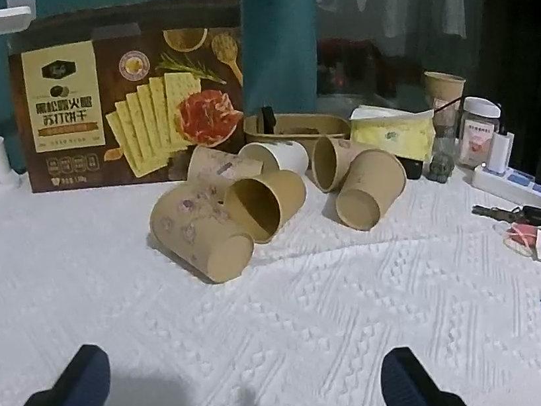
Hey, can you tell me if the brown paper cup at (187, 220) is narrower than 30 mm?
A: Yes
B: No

B

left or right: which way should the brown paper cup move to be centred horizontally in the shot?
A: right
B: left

A

